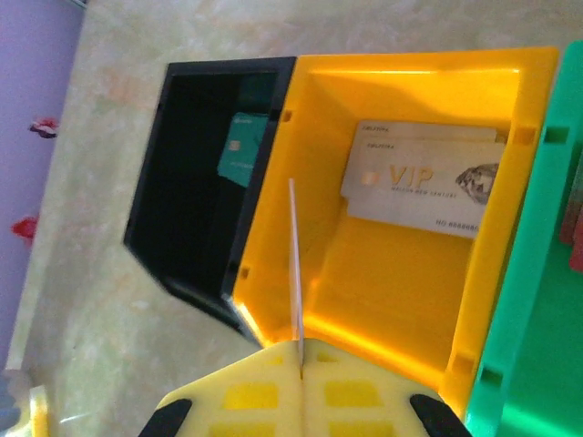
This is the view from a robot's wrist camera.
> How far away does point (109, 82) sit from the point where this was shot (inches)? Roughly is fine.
Roughly 18 in.
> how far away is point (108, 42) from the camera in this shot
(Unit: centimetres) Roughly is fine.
Roughly 49 cm.
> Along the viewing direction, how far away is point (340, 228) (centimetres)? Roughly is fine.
Roughly 24 cm.
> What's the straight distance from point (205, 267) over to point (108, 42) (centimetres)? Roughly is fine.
Roughly 38 cm.
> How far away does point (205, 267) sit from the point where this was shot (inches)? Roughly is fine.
Roughly 12 in.
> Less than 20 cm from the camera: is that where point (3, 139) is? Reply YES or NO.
NO.
